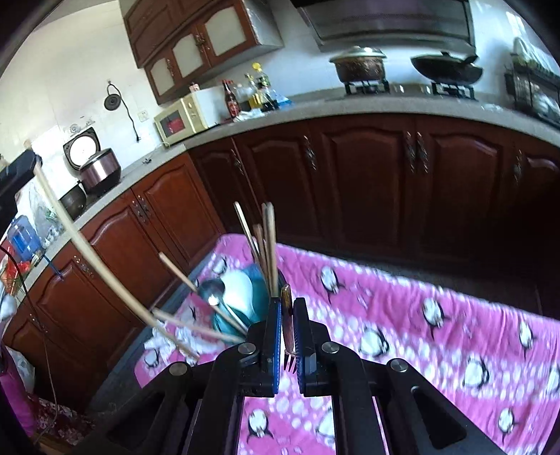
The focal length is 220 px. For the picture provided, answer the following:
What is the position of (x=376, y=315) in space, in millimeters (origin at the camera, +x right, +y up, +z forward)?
(158, -140, 315)

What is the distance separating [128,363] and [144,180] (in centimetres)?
108.6

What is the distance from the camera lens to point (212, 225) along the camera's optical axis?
1.455 meters

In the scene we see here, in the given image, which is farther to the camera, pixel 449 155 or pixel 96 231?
pixel 96 231

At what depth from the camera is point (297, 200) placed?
3.504 feet

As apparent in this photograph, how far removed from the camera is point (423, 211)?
0.748 metres

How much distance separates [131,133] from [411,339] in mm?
1926

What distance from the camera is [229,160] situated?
3.623 feet

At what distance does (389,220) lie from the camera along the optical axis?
2.852 feet

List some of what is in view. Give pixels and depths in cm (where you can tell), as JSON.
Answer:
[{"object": "metal spoon", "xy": [213, 295], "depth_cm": 29.3}, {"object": "worktop", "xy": [351, 105], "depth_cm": 64.6}, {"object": "white spoon", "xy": [237, 287], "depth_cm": 32.2}, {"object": "fork", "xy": [287, 323]}, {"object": "rice cooker", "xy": [95, 166]}, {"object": "cloth", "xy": [405, 316], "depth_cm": 28.4}]

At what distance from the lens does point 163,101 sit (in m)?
1.408

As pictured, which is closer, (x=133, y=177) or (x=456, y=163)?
(x=456, y=163)

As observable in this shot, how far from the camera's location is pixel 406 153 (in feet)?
2.159

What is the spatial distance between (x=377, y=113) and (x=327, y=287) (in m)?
0.611

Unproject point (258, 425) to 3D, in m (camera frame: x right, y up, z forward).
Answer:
(-0.033, -0.291, 0.230)

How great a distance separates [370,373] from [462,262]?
1.060m

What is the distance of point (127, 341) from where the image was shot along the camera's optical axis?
94.8 cm

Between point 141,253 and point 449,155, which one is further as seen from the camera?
point 141,253
